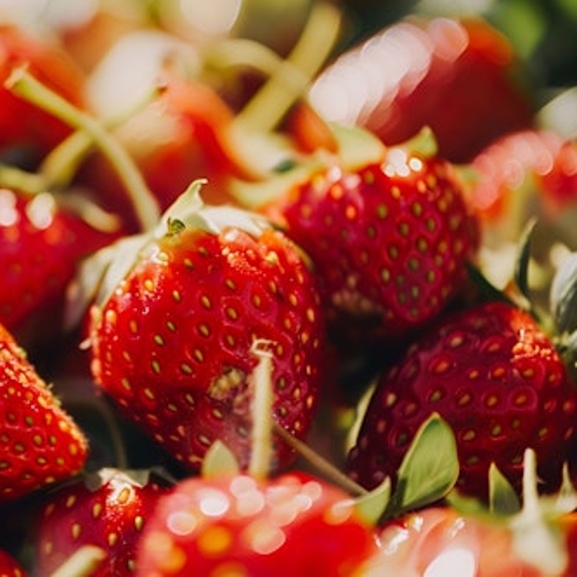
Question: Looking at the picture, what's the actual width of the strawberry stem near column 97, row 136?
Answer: 0.2 cm

